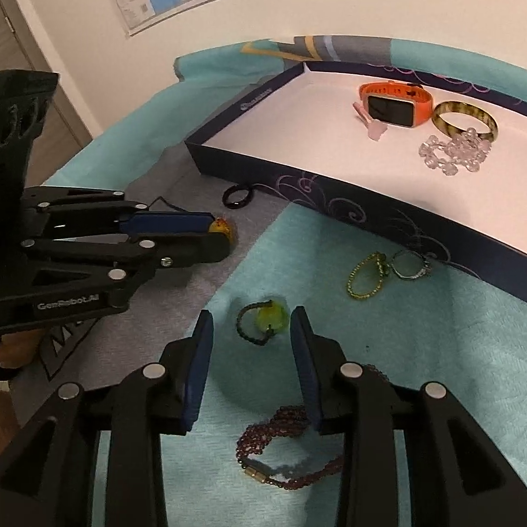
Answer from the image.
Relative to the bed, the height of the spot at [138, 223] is 0.034 metres.
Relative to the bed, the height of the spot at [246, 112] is 0.017 metres.
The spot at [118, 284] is 0.053 metres above the bed.
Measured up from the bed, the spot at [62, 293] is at 0.067 metres.
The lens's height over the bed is 0.126 metres.
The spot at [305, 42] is 0.036 metres above the bed.
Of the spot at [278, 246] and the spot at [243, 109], the spot at [243, 109] is higher.
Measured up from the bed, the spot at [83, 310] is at 0.054 metres.
